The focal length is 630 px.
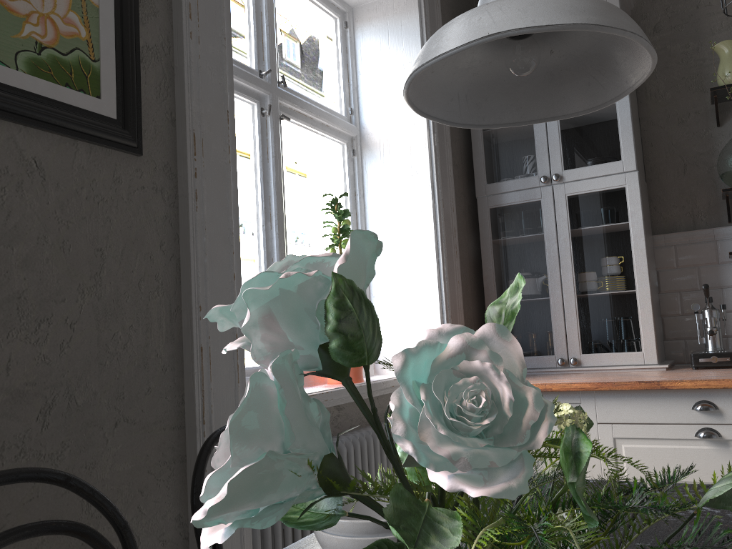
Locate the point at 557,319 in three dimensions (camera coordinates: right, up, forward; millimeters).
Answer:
(804, -222, 3093)

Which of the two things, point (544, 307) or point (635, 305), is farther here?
point (544, 307)

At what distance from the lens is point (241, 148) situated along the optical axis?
7.86 metres

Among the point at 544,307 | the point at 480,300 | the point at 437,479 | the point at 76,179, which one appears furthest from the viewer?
the point at 480,300

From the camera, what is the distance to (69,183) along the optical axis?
1307 mm

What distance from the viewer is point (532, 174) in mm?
3206

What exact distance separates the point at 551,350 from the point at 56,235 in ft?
7.84

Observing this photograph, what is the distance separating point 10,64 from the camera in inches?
47.8

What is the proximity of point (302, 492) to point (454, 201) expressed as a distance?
9.46 feet

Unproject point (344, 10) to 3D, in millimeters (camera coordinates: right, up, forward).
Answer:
(-244, 1330, 3188)

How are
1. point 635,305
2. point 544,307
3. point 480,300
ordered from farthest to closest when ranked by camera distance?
point 480,300
point 544,307
point 635,305

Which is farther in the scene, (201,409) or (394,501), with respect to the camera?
(201,409)

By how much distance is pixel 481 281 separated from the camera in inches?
136

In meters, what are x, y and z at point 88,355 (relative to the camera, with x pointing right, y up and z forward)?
(-0.63, -0.17, 1.30)

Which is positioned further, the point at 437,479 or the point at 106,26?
the point at 106,26

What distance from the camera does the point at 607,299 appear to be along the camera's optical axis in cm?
300

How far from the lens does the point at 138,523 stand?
1370 mm

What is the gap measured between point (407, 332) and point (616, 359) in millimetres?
981

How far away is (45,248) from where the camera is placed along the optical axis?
125 cm

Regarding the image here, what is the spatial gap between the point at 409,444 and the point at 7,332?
3.86 feet

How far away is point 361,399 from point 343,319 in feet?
0.18

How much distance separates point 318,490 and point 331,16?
318 centimetres

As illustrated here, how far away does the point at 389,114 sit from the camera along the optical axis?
309 centimetres
